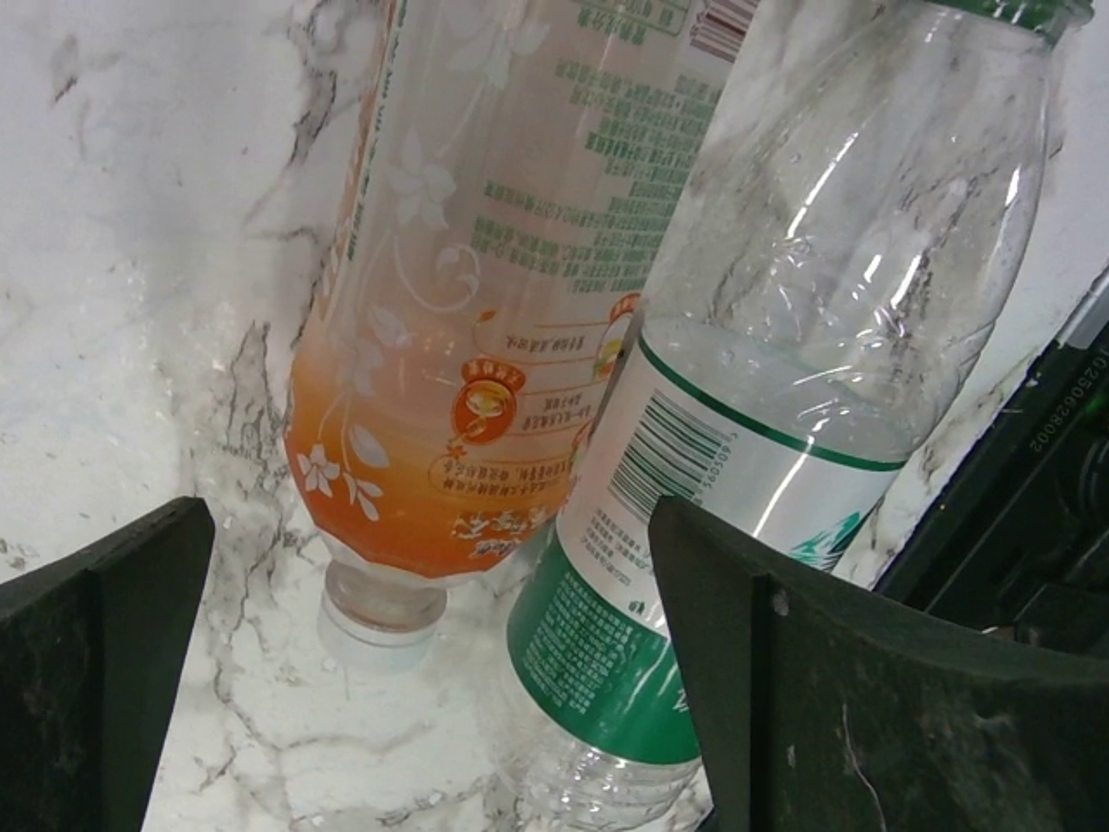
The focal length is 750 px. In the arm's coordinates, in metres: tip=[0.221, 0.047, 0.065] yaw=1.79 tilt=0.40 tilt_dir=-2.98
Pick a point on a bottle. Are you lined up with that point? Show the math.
Bottle: pixel (846, 241)
Where the gripper would land: (426, 513)
Error right in the picture ≈ 0.106 m
Error up in the picture ≈ 0.039 m
Picture right, in the arm's axes = (cos(yaw), sin(yaw)) = (cos(1.79), sin(1.79)) = (-0.217, 0.976)
Picture up, in the arm's axes = (-sin(yaw), cos(yaw)) = (-0.976, -0.217)
Move = error right × picture right + error up × picture up = 0.106 × (-0.217, 0.976) + 0.039 × (-0.976, -0.217) = (-0.061, 0.095) m
Target = tip + move = (0.221, 0.047) + (-0.061, 0.095) = (0.160, 0.142) m
Length of the move = √((-0.061)² + 0.095²) = 0.113 m
Lined up (within 0.02 m)? 0.113 ≥ 0.02, so no
